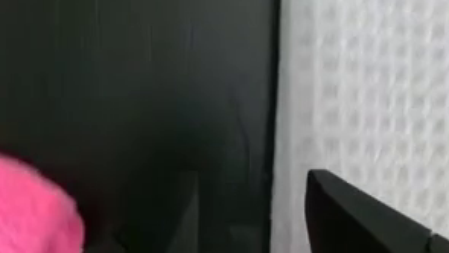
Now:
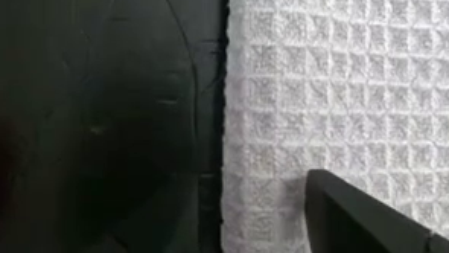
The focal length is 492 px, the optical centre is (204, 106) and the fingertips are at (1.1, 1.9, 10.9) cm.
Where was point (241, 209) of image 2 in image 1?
out of view
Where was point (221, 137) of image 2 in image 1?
[271, 179]
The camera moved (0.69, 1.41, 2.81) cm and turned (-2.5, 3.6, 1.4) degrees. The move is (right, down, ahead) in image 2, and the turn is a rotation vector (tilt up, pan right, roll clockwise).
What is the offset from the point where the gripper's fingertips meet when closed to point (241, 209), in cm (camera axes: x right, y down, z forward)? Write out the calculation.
Same point in image 1: out of view, so can't triangulate
Depth by eye ≈ 11.7 cm
Right of the camera = (x − centre x) × depth ÷ focal length = (241 − 204) × 11.7 ÷ 492 = 0.9 cm
Down from the camera = (y − centre y) × depth ÷ focal length = (209 − 106) × 11.7 ÷ 492 = 2.4 cm
Offset = (right, down, depth) − fingertips = (0.9, 2.4, 11.7) − (1.1, 1.9, 10.9) = (-0.2, 0.5, 0.8) cm
Would the fingertips close on that exact spot? maybe
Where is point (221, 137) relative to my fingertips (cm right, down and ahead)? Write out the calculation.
Same point in image 1: (271, 179)
Lens distortion: small
Corrected for the turn = (271, 179) rotated by (2.5, -3.6, -1.4) degrees = (241, 156)
Shift in x = 241 − 221 = 20 px
Pixels from centre = 241 − 204 = 37 px
Depth = (focal length × move right − pixels from centre × move ahead) ÷ shift = (492 × 0.69 − 37 × 2.81) ÷ 20 = (339.48 − 103.97) ÷ 20 = 235.51 ÷ 20 = 11.8 cm
Right of the camera = (x − centre x) × depth ÷ focal length = (221 − 204) × 11.8 ÷ 492 = 0.4 cm
Down from the camera = (y − centre y) × depth ÷ focal length = (137 − 106) × 11.8 ÷ 492 = 0.7 cm
Offset = (right, down, depth) − fingertips = (0.4, 0.7, 11.8) − (1.1, 1.9, 10.9) = (-0.7, -1.2, 0.9) cm
Would the fingertips close on that exact spot? maybe
